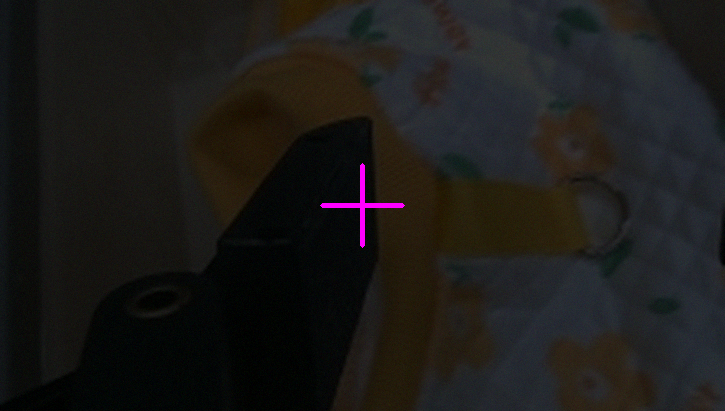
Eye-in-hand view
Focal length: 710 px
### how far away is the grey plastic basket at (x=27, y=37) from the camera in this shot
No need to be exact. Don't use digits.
One hundred seventy-two millimetres.

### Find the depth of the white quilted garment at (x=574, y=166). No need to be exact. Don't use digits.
Two hundred eight millimetres.

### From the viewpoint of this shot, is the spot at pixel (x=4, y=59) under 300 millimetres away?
Yes.

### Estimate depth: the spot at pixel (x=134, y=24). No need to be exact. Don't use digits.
Two hundred thirty-five millimetres.

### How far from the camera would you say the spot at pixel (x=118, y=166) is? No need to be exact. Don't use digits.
Two hundred two millimetres.

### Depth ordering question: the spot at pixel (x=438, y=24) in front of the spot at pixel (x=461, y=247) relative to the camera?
No.

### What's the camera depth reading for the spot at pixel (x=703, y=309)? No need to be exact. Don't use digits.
One hundred seventy-seven millimetres.

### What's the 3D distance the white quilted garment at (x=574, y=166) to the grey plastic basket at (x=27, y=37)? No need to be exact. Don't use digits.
One hundred forty-seven millimetres.

